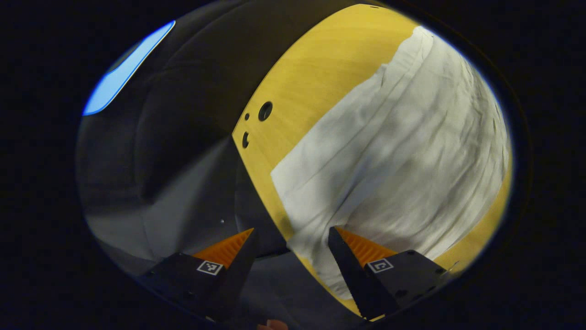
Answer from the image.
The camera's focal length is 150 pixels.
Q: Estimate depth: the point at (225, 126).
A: 0.423 metres.
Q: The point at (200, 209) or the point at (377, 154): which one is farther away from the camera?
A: The point at (200, 209).
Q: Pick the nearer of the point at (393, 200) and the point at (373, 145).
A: The point at (393, 200).
